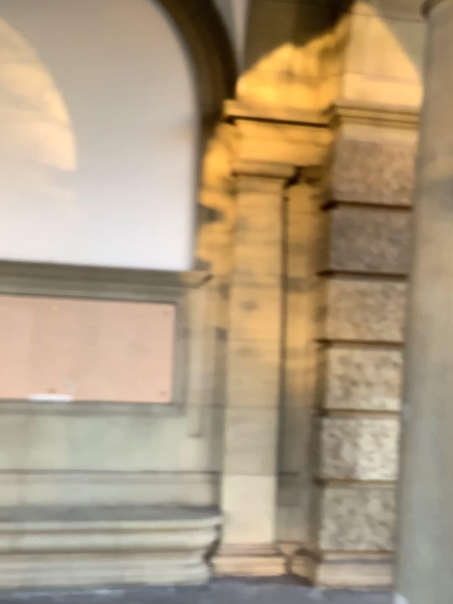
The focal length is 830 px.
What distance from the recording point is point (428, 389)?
2.71 meters

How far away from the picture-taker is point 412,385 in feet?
9.06

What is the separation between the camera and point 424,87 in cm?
290

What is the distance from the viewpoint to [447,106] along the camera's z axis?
278 cm

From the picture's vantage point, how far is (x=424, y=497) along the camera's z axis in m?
2.69

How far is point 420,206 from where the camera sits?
9.25 ft
